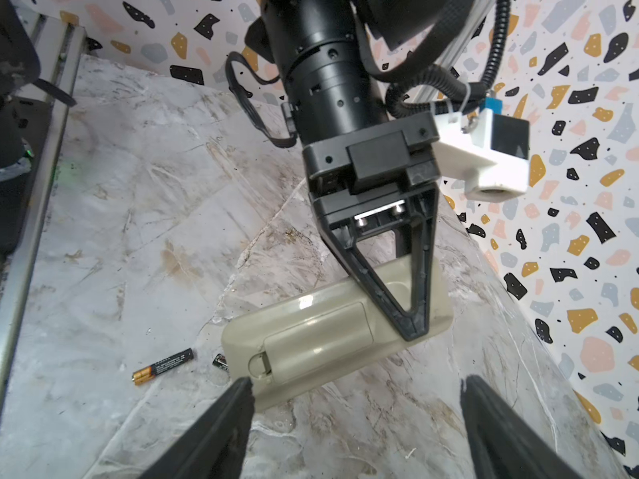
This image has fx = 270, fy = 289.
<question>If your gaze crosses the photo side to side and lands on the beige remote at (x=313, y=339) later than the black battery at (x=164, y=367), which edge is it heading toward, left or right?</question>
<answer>right</answer>
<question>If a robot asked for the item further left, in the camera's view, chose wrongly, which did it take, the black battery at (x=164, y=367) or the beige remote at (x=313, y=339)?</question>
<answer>the beige remote</answer>
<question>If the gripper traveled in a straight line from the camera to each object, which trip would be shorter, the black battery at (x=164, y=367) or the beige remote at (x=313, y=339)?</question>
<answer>the beige remote</answer>
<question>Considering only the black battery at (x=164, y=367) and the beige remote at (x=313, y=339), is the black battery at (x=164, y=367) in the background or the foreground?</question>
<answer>the background</answer>
